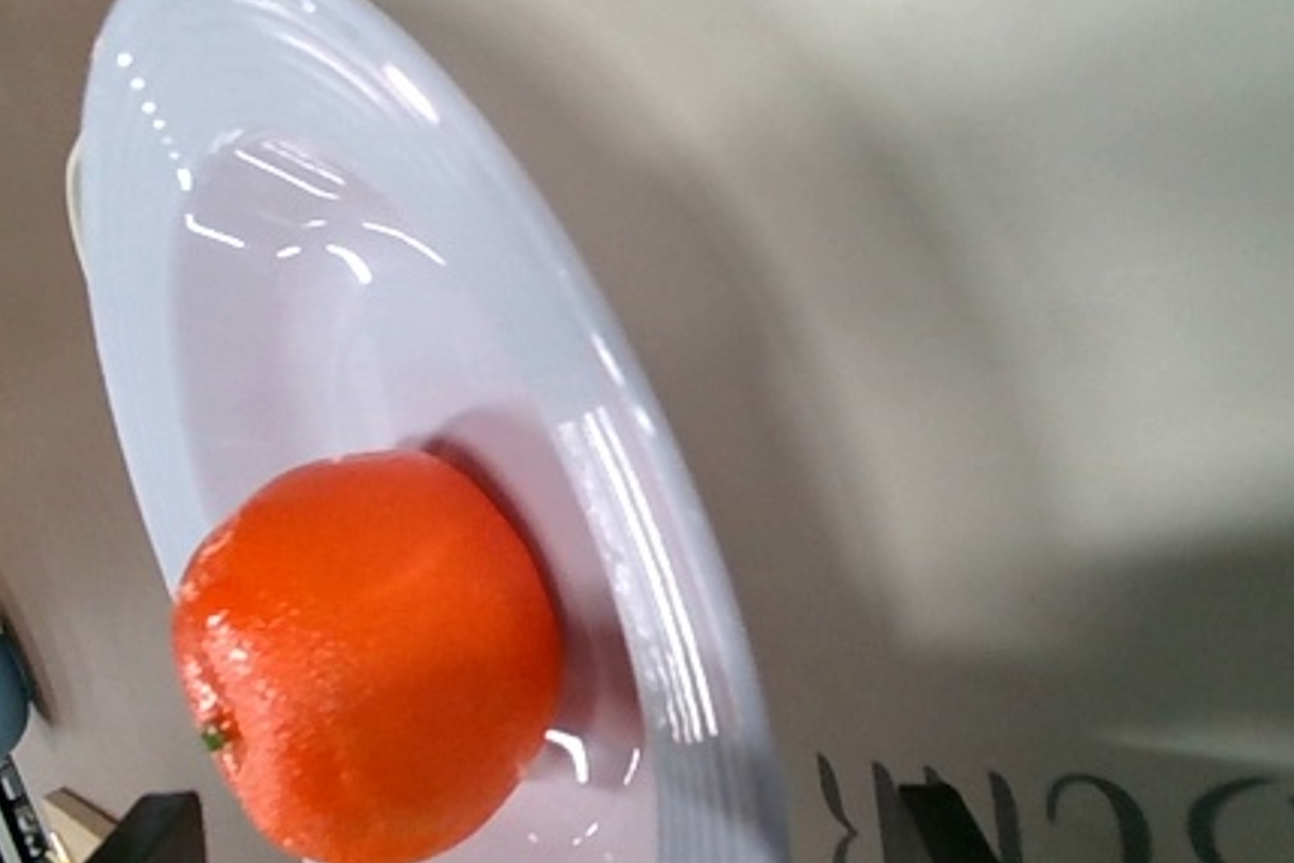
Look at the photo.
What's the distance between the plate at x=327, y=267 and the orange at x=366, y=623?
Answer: 7.5 centimetres
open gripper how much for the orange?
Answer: 6.2 centimetres
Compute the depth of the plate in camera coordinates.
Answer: 22.7 centimetres
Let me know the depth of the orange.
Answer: 18.8 centimetres
